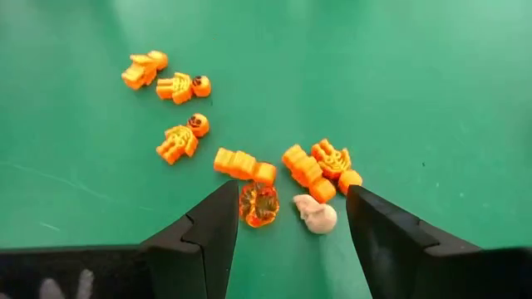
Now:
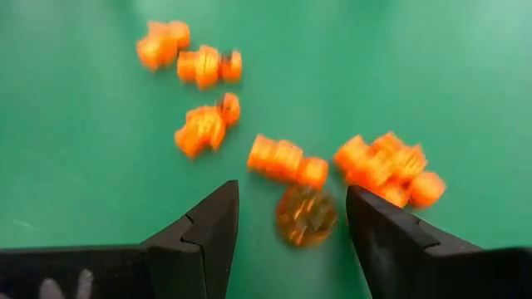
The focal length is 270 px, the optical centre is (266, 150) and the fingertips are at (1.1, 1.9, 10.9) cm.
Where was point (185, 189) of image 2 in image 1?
[167, 191]
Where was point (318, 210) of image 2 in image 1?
[268, 201]
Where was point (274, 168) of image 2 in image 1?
[233, 171]
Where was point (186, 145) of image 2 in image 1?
[166, 156]
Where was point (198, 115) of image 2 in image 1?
[174, 132]
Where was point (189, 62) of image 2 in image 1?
[166, 87]
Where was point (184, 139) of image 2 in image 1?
[164, 151]
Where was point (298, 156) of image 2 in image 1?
[252, 162]
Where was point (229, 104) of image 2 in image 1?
[199, 122]
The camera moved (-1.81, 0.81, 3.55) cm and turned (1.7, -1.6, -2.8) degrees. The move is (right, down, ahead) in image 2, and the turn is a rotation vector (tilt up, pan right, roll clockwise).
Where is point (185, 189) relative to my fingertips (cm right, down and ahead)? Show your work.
Same point in image 1: (167, 191)
Lens distortion: small
Without the rotation = (167, 191) rotated by (-1.7, 1.6, 2.8) degrees = (173, 194)
Disparity in x = 173 - 185 = -12 px
Pixels from centre = 173 - 266 = -93 px
Depth = (focal length · move right - pixels from centre · move ahead) / disparity = (270 · (-1.81) - (-93) · 3.55) / (-12) = (-488.7 - (-330.15)) / (-12) = -158.55 / (-12) = 13.2 cm
Right of the camera = (x - centre x) · depth / focal length = (185 - 266) · 13.2 / 270 = -4.0 cm
Down from the camera = (y - centre y) · depth / focal length = (189 - 150) · 13.2 / 270 = 1.9 cm
From the fingertips = (right, down, depth) - fingertips = (-4.0, 1.9, 13.2) - (1.1, 1.9, 10.9) = (-5.1, 0.0, 2.3) cm
Between the fingers? no
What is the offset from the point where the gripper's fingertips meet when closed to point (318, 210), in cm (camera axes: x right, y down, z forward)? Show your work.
Same point in image 1: (268, 201)
Lens distortion: small
Without the rotation = (268, 201) rotated by (-1.7, 1.6, 2.8) degrees = (273, 210)
Disparity in x = 273 - 318 = -45 px
Pixels from centre = 273 - 266 = 7 px
Depth = (focal length · move right - pixels from centre · move ahead) / disparity = (270 · (-1.81) - 7 · 3.55) / (-45) = (-488.7 - 24.85) / (-45) = -513.55 / (-45) = 11.4 cm
Right of the camera = (x - centre x) · depth / focal length = (318 - 266) · 11.4 / 270 = 2.2 cm
Down from the camera = (y - centre y) · depth / focal length = (210 - 150) · 11.4 / 270 = 2.5 cm
From the fingertips = (right, down, depth) - fingertips = (2.2, 2.5, 11.4) - (1.1, 1.9, 10.9) = (1.1, 0.6, 0.5) cm
Between the fingers? yes
